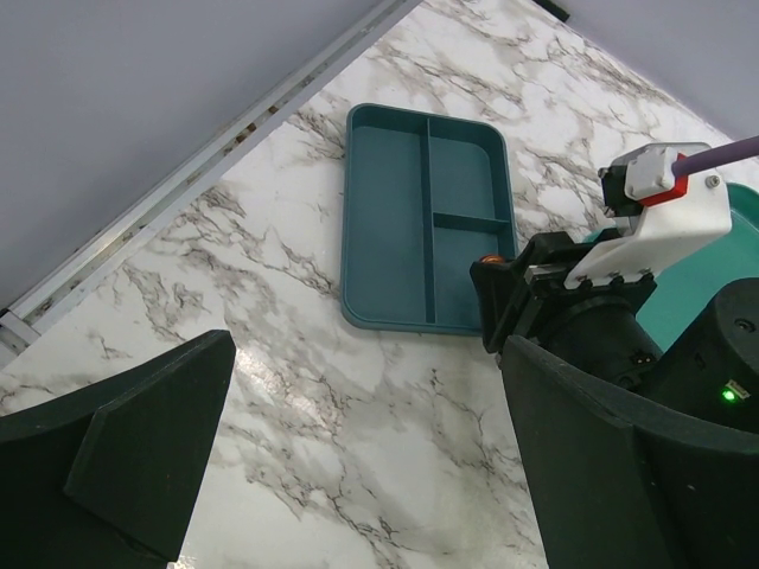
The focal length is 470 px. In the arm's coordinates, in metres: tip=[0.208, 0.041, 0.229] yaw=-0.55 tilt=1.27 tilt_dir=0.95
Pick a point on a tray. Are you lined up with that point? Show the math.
Tray: pixel (428, 192)
Going straight down, the gripper lands at: (305, 423)
Error right in the image ≈ 0.097 m
Error up in the image ≈ 0.205 m
Image right, in the arm's axes = (cos(yaw), sin(yaw)) = (cos(-0.55), sin(-0.55)) = (0.853, -0.523)
Image up, in the arm's axes = (-sin(yaw), cos(yaw)) = (0.523, 0.853)
Move = error right × image right + error up × image up = 0.097 × (0.853, -0.523) + 0.205 × (0.523, 0.853) = (0.190, 0.124) m
New position = tip + move = (0.208, 0.041) + (0.190, 0.124) = (0.398, 0.165) m
Distance to move = √(0.190² + 0.124²) = 0.227 m
Lined up (within 0.02 m)? 0.227 ≥ 0.02, so no
